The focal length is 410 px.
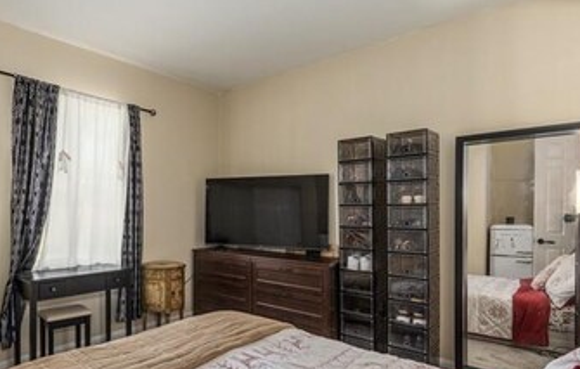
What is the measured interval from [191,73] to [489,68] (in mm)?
2575

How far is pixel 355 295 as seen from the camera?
3599 millimetres

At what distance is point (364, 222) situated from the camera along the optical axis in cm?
361

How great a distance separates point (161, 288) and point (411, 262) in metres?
2.14

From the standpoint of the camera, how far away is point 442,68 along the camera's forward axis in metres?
3.75

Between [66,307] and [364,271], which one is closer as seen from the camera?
[66,307]

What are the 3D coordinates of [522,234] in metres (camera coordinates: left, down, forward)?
(-1.49, 0.38, 3.26)

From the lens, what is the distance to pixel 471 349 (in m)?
3.36

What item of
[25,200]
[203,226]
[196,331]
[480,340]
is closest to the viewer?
[196,331]

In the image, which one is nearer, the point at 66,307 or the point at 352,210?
the point at 66,307

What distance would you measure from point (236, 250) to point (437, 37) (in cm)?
252

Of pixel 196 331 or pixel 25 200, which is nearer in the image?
pixel 196 331

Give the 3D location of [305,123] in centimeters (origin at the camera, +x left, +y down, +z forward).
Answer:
(-9, -57, 438)

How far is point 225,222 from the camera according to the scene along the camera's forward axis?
4.37 meters

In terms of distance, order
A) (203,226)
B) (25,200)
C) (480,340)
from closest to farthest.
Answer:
(25,200)
(480,340)
(203,226)

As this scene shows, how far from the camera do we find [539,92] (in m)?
3.41

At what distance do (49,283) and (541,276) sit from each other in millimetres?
3428

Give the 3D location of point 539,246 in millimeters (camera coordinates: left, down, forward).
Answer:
(-1567, 448, 3188)

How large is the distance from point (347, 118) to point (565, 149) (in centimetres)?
158

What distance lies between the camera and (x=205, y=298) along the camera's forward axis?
4.24 m

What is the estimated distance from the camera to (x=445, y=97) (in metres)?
3.73

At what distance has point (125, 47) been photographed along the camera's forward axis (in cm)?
357

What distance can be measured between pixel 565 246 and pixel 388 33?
203cm
